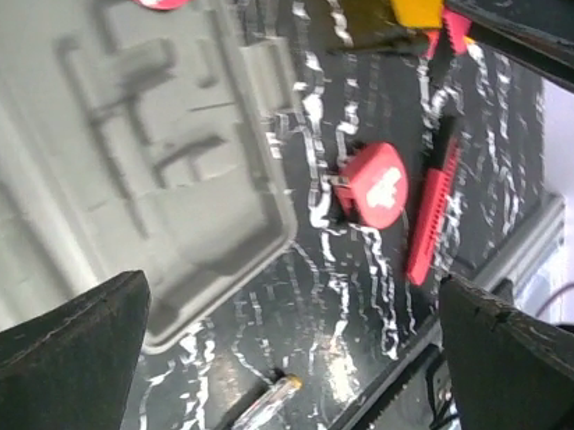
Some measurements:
- distance camera point <145, 411>
Options: 8.1 in | 12.1 in
- 12.1 in
- distance camera point <230, 181>
Options: 12.6 in | 7.7 in | 20.8 in
- 12.6 in
- distance camera point <538, 25>
Options: 25.6 in | 15.1 in | 8.9 in
- 8.9 in
- distance camera point <389, 429>
Options: 10.0 in | 20.2 in
- 20.2 in
- distance camera point <357, 230>
Options: 36.4 in | 3.7 in | 16.9 in | 7.9 in
- 16.9 in
